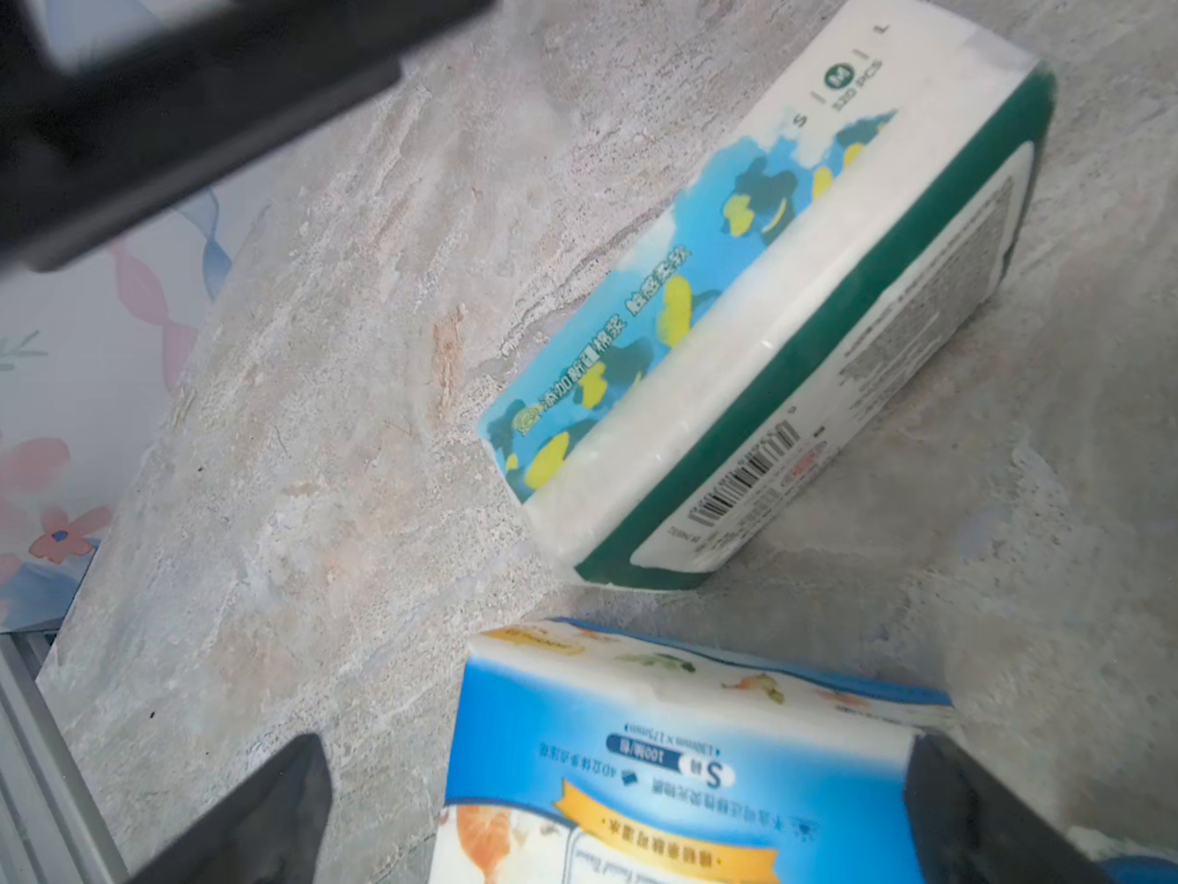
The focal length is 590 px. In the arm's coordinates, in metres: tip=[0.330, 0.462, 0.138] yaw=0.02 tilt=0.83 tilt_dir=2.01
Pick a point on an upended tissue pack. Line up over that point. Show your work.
Upended tissue pack: at (812, 268)
Spot straight below the gripper: (721, 720)
Gap right in the image ≈ 0.030 m
Gap up in the image ≈ 0.094 m
Image right, in the arm's axes = (cos(yaw), sin(yaw)) = (cos(0.02), sin(0.02)) = (1.000, 0.020)
Image up, in the arm's axes = (-sin(yaw), cos(yaw)) = (-0.020, 1.000)
Move = gap right × image right + gap up × image up = 0.030 × (1.000, 0.020) + 0.094 × (-0.020, 1.000) = (0.028, 0.095) m
Goal = tip + move = (0.330, 0.462) + (0.028, 0.095) = (0.358, 0.557) m
Distance to move = √(0.028² + 0.095²) = 0.099 m
Lined up already (within 0.02 m)? 0.099 ≥ 0.02, so no
